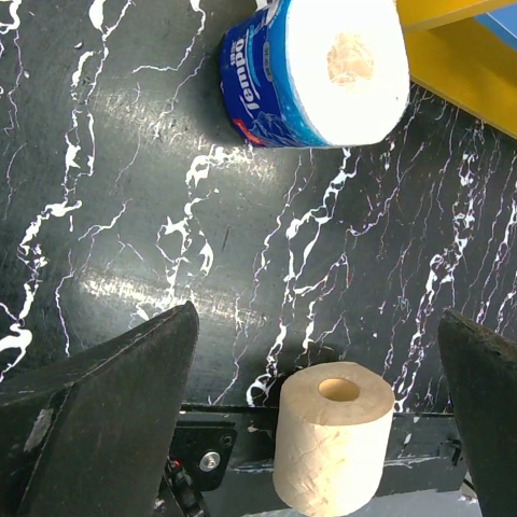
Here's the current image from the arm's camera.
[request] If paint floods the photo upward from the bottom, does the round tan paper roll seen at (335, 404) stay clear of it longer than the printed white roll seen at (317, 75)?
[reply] no
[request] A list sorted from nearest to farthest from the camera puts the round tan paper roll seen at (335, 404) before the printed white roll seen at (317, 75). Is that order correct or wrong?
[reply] wrong
